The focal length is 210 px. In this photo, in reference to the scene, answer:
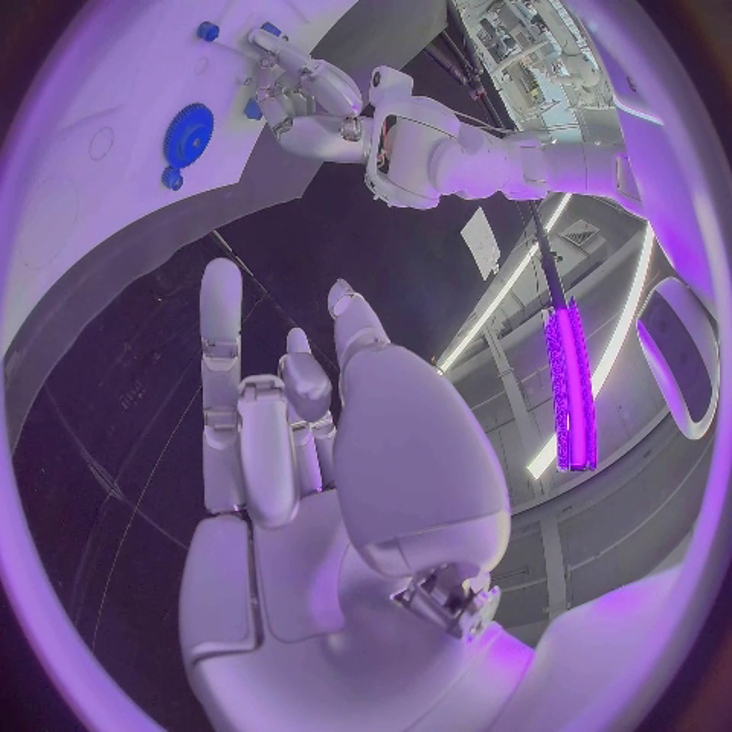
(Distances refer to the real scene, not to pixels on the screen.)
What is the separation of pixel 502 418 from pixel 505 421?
5.6cm

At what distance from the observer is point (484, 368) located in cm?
262.5

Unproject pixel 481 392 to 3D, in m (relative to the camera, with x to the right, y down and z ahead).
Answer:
(1.733, 0.314, 2.613)

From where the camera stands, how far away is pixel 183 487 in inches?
19.49

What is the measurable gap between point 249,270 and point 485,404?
2987 mm

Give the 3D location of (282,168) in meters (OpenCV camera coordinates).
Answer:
(-0.182, -0.378, 0.389)

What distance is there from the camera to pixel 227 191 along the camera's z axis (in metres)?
0.274

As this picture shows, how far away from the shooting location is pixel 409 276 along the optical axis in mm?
1083

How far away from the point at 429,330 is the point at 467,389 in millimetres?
1980

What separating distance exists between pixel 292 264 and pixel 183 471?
87.2 centimetres

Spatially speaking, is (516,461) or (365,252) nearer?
(365,252)

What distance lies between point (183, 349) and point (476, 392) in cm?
313.8

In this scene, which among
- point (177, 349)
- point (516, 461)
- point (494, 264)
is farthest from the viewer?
point (516, 461)

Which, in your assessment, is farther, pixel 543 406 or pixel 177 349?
pixel 543 406

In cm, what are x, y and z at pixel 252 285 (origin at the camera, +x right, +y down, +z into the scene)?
(-53.9, -32.1, 93.3)

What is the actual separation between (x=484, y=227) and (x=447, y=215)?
284mm

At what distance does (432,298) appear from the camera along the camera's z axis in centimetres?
115.5

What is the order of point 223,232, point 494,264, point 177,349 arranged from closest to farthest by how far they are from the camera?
1. point 177,349
2. point 223,232
3. point 494,264

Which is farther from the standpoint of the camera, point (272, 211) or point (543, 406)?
point (543, 406)

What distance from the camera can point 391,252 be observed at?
101.7 centimetres

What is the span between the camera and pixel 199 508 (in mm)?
508

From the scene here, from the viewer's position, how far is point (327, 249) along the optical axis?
96.5 cm

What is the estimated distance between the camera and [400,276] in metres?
1.078
